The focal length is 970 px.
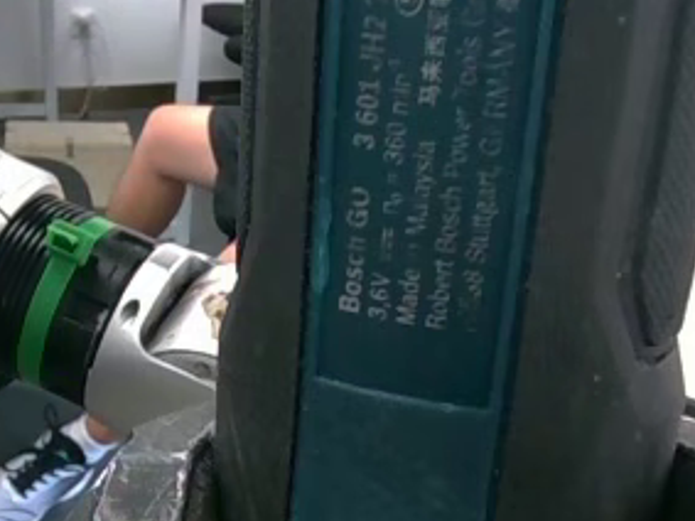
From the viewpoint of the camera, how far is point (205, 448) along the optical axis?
3.14 inches

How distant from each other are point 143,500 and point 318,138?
0.03 m

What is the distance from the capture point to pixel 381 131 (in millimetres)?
62

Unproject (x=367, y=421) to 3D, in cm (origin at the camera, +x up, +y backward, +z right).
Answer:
(-1.1, -6.6, 0.1)

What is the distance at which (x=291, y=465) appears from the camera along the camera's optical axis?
0.226 feet

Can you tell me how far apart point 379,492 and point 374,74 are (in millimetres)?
28

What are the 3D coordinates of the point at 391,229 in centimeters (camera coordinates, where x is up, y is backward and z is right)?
(0.2, -6.3, 0.3)

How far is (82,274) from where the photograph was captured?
265 millimetres

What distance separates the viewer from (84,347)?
263mm

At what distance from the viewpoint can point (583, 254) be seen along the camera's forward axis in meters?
0.06

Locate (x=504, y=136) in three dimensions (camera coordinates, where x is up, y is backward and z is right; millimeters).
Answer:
(8, -61, 10)

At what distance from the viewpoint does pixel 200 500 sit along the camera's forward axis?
7.5 centimetres

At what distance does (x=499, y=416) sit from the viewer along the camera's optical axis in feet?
0.21

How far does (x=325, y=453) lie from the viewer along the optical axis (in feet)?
0.22

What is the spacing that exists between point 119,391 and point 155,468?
19.1cm
